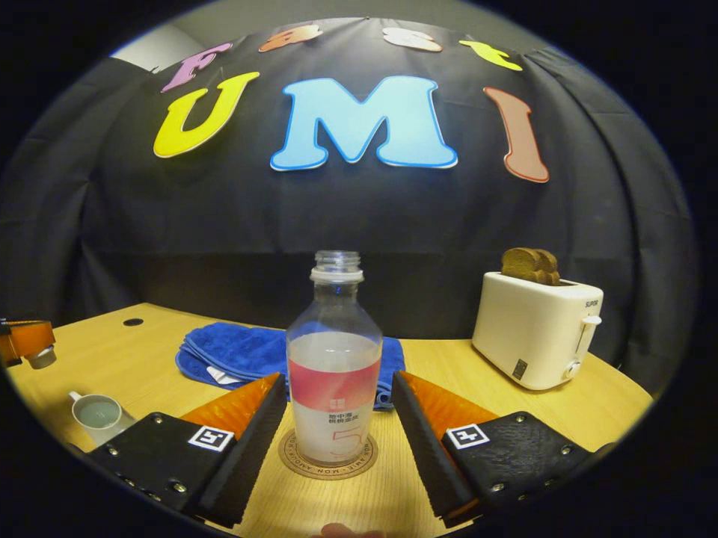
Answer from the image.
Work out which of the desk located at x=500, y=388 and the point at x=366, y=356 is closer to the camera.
The point at x=366, y=356

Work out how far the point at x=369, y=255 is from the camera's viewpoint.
Around 42.9 centimetres

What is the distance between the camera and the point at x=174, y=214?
Around 42.6 centimetres

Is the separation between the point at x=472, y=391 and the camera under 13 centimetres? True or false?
False

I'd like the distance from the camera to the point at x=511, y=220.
Around 40.8 centimetres

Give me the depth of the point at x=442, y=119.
Around 39.3 centimetres

